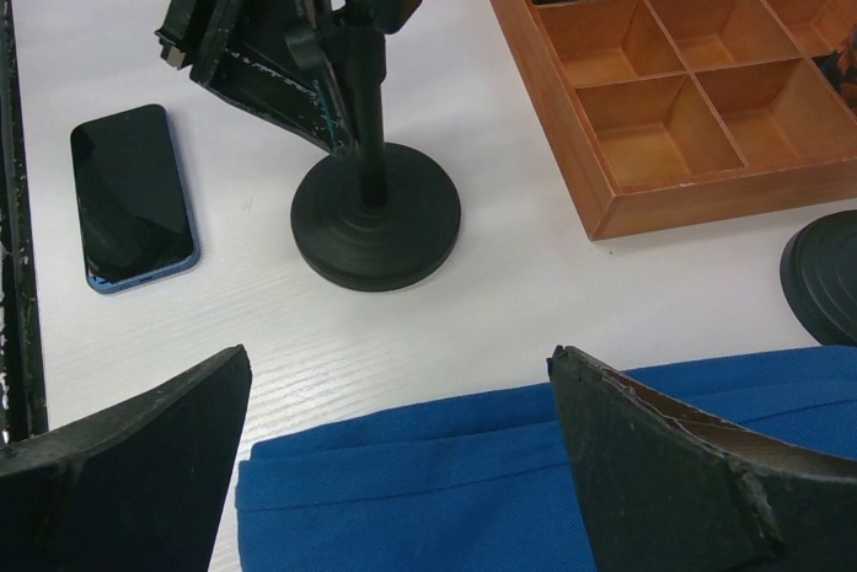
Let me know the depth of the wooden tray seen at column 702, row 128. Round it.
0.35 metres.
How far away does the black phone stand seen at column 855, row 261 sit from the point where this was shot? Round it.
0.33 metres.
How far do I need to slide sideways to line up with the black phone stand seen at column 855, row 261? Round it.
Right: 0.28 metres.
Find the left/right offset of the wooden tray seen at column 702, row 128 relative to the tips of the gripper. Round it.
Right: 0.20 metres.
